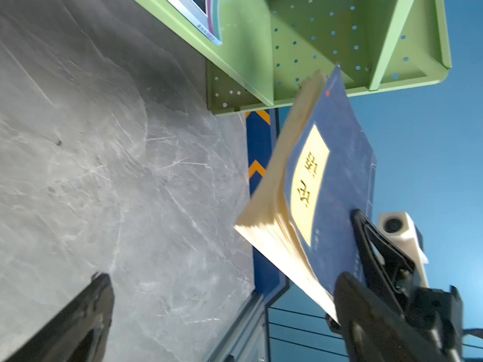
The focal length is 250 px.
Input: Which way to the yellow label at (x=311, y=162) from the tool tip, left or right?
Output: Right.
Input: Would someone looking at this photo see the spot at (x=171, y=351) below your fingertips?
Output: Yes.
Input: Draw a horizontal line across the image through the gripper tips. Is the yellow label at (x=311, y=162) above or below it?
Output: Above.
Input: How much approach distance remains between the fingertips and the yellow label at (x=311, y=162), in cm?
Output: 10.6 centimeters.
